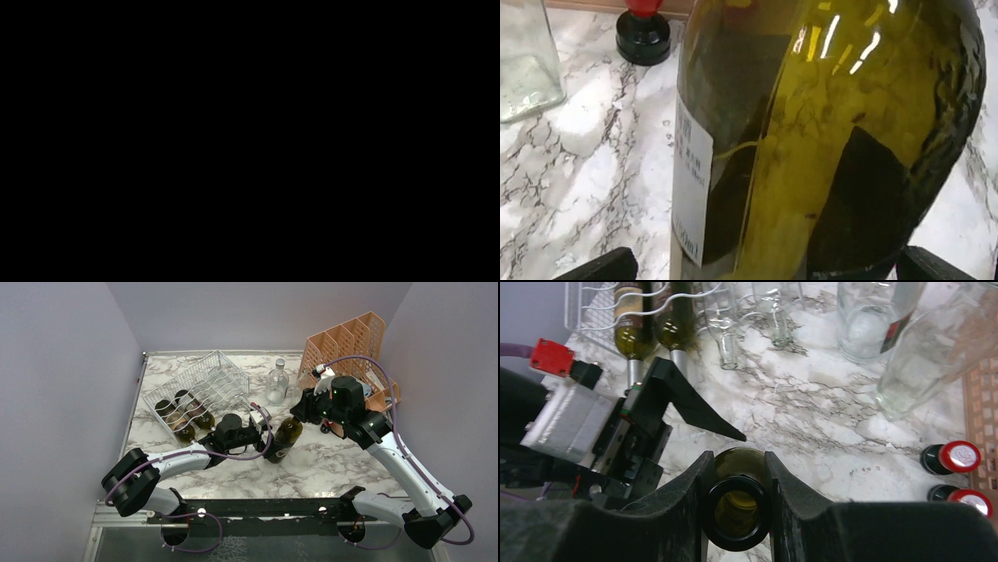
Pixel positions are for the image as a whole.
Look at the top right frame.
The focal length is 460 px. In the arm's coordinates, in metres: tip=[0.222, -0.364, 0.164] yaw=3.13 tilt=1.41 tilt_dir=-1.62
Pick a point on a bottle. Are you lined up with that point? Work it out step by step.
Bottle: at (801, 183)
Spot straight below the gripper: (764, 257)
Offset right in the image: about -0.003 m
Offset up in the image: about -0.008 m (as if seen from straight overhead; perspective puts the point's pixel above the landing spot)
Image right, in the arm's axes = (cos(yaw), sin(yaw)) = (cos(3.13), sin(3.13)) = (-1.000, 0.012)
Image up, in the arm's axes = (-sin(yaw), cos(yaw)) = (-0.012, -1.000)
Move = offset right * image right + offset up * image up = -0.003 * (-1.000, 0.012) + (-0.008) * (-0.012, -1.000) = (0.003, 0.008) m
Goal = tip + move = (0.222, -0.364) + (0.003, 0.008) = (0.225, -0.356) m
Length of the move = sqrt(0.003^2 + 0.008^2) = 0.009 m
Lined up (within 0.02 m)? 0.009 < 0.02, so yes
